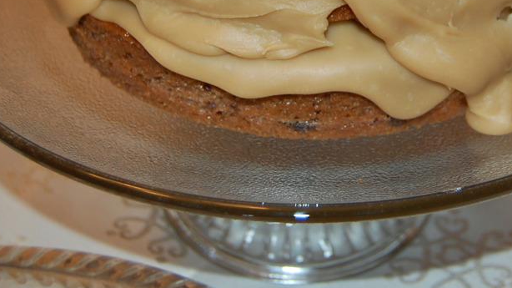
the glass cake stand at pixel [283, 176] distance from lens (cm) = 54.7
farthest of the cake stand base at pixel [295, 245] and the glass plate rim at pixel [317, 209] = cake stand base
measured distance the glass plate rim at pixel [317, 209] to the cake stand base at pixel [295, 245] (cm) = 10.5
